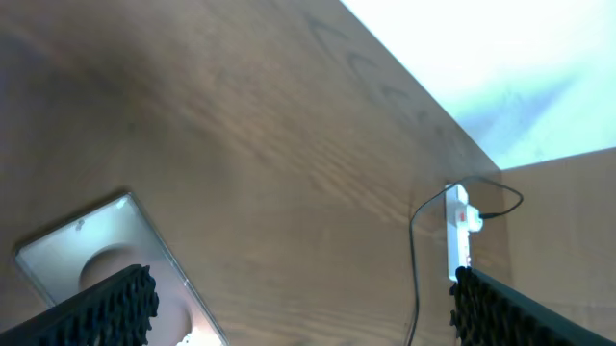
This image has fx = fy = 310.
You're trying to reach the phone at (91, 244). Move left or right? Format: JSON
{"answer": "left"}
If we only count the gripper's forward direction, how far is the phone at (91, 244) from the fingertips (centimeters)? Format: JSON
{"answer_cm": 11.0}
